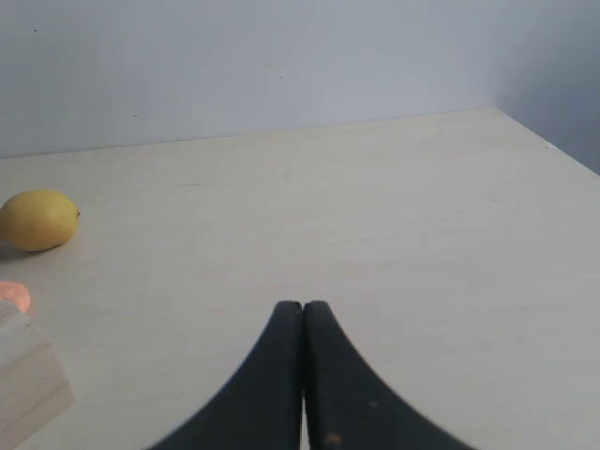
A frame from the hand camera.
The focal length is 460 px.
**Question:** Straight-line distance, the spot at (227, 294) to the block at (28, 384) (cm)? Number only. Don't guess: give 'NOT_FOUND' if it isn't shown.
**Answer:** 15.5

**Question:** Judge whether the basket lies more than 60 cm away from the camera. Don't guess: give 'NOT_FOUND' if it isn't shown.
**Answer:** NOT_FOUND

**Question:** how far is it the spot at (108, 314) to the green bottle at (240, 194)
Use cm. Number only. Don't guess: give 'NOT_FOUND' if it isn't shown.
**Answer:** NOT_FOUND

